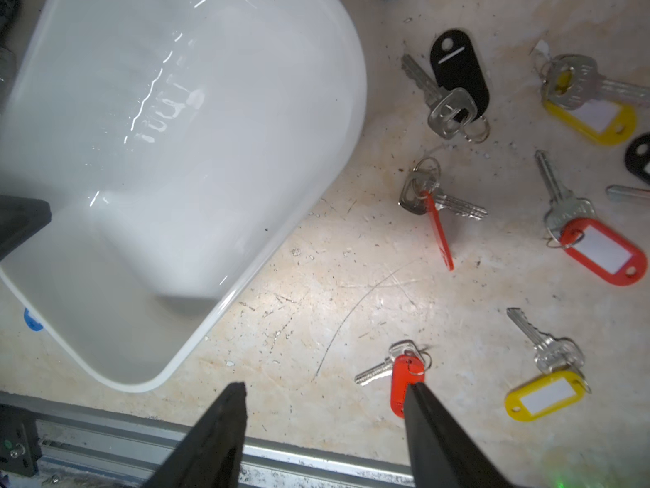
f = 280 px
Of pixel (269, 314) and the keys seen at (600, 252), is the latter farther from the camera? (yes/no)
no
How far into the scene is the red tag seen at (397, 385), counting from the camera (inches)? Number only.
8.1
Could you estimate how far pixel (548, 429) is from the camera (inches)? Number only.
7.6
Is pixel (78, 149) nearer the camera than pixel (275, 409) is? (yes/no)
yes
